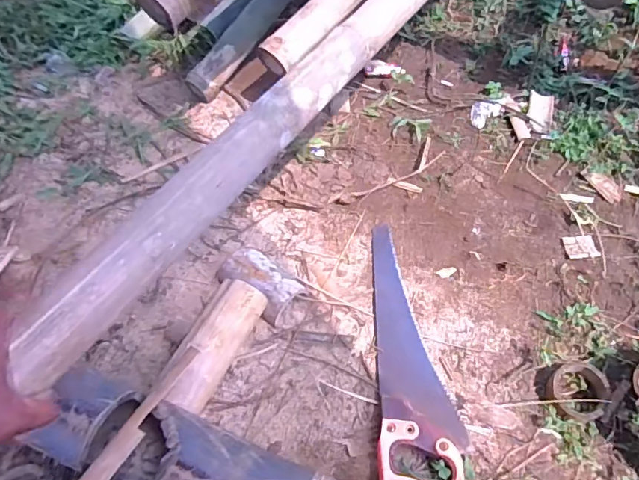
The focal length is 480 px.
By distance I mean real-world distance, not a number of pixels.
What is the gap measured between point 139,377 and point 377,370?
35.0cm

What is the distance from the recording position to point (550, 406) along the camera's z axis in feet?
2.122

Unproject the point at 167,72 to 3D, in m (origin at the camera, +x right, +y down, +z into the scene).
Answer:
(-0.330, -0.381, 1.176)

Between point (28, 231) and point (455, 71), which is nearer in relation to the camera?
point (28, 231)

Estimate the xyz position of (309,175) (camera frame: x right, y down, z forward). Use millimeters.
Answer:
(-12, -127, 966)

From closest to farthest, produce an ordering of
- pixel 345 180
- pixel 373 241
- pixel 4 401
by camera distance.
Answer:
pixel 4 401 → pixel 373 241 → pixel 345 180

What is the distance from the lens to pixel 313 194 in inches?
37.00

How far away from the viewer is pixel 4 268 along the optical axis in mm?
923

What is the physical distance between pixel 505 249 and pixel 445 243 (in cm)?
11.0

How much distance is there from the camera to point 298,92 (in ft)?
1.979

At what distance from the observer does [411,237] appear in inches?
33.95

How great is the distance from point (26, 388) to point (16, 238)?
0.602m

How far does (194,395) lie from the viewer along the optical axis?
2.204 feet

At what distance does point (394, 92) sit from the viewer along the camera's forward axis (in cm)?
107.0

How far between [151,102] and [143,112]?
33 mm

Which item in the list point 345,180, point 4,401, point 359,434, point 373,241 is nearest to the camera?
point 4,401

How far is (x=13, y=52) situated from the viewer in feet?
4.071

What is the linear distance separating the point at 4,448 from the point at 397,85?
0.936 metres

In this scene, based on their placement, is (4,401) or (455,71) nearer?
(4,401)

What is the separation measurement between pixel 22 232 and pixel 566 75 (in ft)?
3.733

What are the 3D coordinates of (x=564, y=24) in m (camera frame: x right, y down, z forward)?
(0.611, -0.538, 1.109)

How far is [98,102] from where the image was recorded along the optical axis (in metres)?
1.161

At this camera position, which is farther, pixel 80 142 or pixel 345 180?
pixel 80 142
